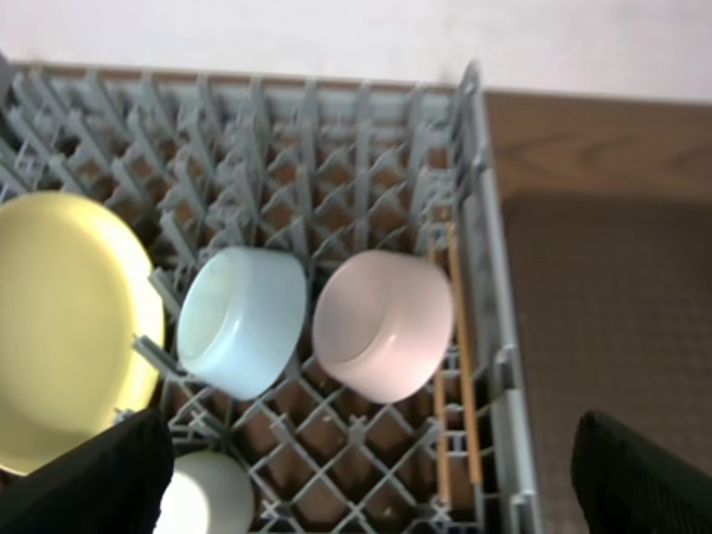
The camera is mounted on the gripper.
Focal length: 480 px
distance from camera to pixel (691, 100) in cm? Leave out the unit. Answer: 59.5
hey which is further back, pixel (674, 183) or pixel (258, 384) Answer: pixel (674, 183)
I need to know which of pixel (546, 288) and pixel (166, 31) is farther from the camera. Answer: pixel (166, 31)
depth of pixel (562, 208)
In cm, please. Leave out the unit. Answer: 51.2
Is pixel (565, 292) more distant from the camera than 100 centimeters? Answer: no
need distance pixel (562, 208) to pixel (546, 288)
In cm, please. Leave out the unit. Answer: 10.1
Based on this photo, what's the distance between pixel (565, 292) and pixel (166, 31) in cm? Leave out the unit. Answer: 52.3
